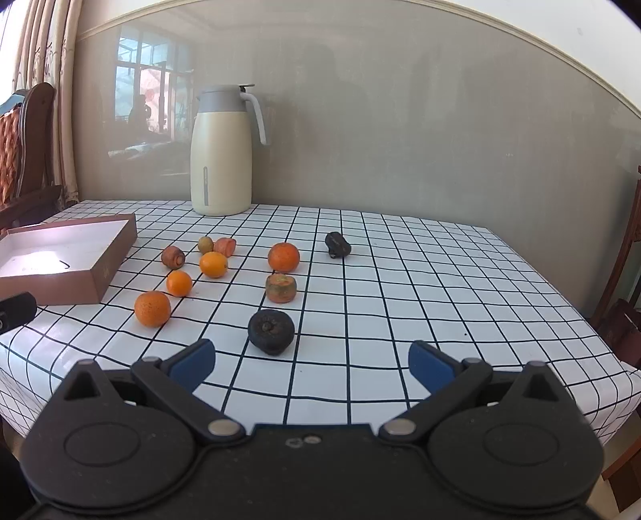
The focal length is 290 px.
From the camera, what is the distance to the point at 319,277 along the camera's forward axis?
39.2 centimetres

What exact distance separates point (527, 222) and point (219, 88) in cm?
81.7

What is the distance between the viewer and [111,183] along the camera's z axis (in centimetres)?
69.6

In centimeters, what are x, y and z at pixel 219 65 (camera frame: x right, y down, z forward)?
(-22.0, -48.6, 55.3)

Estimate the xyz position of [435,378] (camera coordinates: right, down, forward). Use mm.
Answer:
(46, 41, 102)

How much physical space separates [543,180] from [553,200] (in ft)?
0.241

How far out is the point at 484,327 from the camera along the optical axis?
307 mm

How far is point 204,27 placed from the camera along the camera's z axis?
1.650 feet

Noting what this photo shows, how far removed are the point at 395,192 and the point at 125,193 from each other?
2.396 ft

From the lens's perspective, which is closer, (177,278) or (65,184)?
(177,278)

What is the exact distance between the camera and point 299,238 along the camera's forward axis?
50.8cm

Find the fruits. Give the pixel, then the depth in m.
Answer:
(216,264), 0.359 m

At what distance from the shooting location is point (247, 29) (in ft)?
1.672

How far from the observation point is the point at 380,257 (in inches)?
18.19

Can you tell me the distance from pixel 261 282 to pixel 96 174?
0.728m

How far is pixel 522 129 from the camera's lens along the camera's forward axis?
0.553 m

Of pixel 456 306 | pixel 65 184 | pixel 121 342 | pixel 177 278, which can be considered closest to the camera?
pixel 121 342

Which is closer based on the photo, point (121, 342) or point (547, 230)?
point (121, 342)
